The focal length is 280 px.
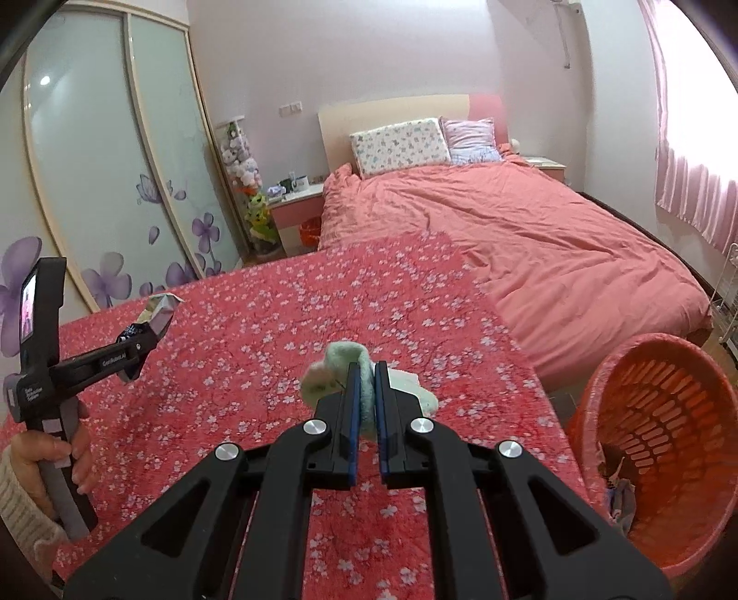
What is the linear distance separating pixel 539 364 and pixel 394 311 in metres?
0.38

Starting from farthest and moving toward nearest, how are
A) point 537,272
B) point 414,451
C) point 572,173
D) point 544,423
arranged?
point 572,173 > point 537,272 > point 544,423 > point 414,451

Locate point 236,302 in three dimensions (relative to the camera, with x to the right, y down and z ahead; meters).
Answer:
(-0.189, 0.003, 0.370)

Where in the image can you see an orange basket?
[654, 415]

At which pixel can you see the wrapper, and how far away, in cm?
(158,312), 23.2 cm

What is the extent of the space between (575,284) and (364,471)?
731 millimetres

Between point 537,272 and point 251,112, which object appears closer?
point 537,272

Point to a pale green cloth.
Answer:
(342, 369)

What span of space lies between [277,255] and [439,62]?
2001 mm

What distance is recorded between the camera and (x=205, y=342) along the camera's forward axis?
1.012 feet

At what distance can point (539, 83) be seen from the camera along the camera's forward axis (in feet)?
5.23

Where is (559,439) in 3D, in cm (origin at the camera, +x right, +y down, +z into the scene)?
(13.7, 10.2, 15.5)

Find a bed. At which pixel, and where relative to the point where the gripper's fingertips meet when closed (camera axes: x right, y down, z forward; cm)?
[530, 231], offset (58.9, -29.1, 78.1)

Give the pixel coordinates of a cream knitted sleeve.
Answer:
[23, 522]

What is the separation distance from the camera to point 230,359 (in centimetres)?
27.9

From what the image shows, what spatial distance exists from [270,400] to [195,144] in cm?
205.4

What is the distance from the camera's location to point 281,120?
173.4cm

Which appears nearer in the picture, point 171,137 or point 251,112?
point 171,137

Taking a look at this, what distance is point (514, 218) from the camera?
1.02 meters

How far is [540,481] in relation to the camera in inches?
1.79

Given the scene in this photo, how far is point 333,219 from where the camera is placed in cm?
129.6

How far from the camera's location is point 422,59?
60.27 inches
